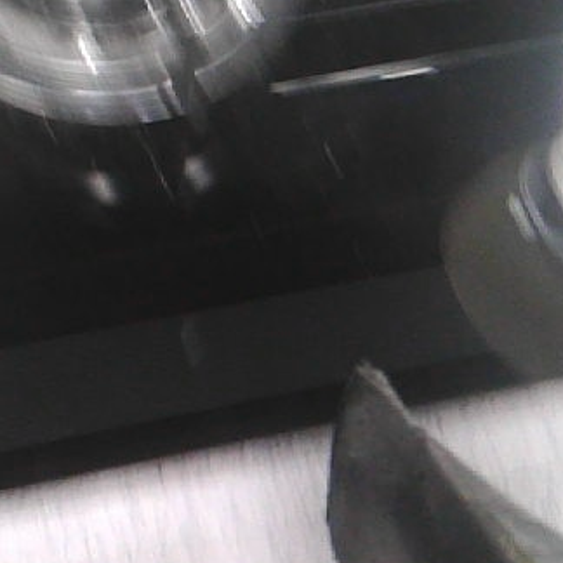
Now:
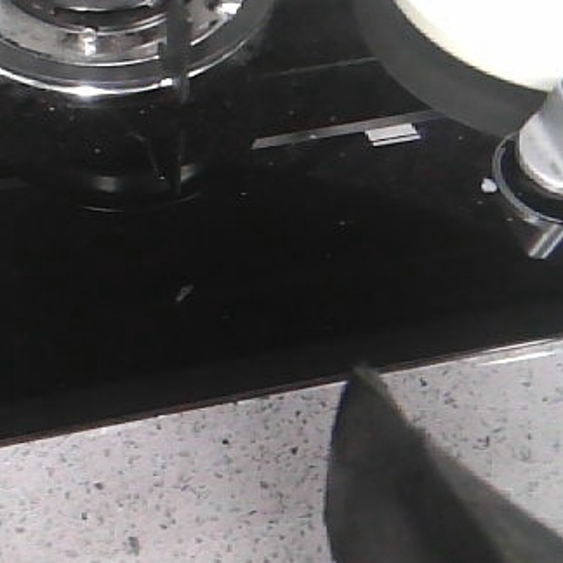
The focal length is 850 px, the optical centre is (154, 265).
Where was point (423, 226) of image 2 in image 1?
[436, 249]
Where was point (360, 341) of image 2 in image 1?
hidden
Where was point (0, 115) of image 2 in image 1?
out of view
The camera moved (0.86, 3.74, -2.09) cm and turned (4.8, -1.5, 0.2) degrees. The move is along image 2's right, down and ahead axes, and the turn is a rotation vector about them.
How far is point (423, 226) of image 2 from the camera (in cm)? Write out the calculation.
Match in image 1: (436, 249)
Lens distortion: small
Without the rotation = (436, 249) rotated by (-4.8, 1.5, -0.2) degrees = (462, 319)
Shift in y = 319 - 226 = 93 px
Pixels from centre = 319 - 265 = 54 px
Depth = (focal length · move down - pixels from centre · move ahead) / shift = (850 · 3.74 - 54 · (-2.09)) / 93 = (3179 - (-112.86)) / 93 = 3291.86 / 93 = 35.4 cm
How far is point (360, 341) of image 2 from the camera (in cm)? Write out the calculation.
Match in image 1: hidden, so can't triangulate
Depth ≈ 32.3 cm
